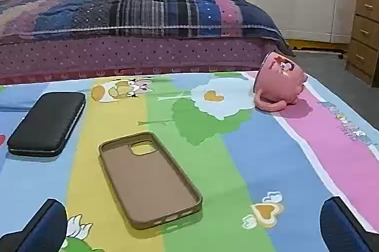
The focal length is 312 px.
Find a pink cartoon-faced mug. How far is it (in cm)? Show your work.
Position in the image: (280, 85)
Edges: (256, 75), (299, 96)
Size in the image = sqrt((299 - 256)**2 + (96 - 75)**2) = 48 px
Physical size ~ 7.8 cm
Depth = focal length * physical size / size in the image = 312 * 7.8 / 48 = 50.7 cm
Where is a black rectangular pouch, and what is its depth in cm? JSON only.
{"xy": [47, 123], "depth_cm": 40.3}
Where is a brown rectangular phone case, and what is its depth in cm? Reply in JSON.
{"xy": [149, 180], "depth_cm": 32.9}
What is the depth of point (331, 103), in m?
0.51
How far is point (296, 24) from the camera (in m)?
2.64
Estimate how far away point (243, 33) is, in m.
1.20
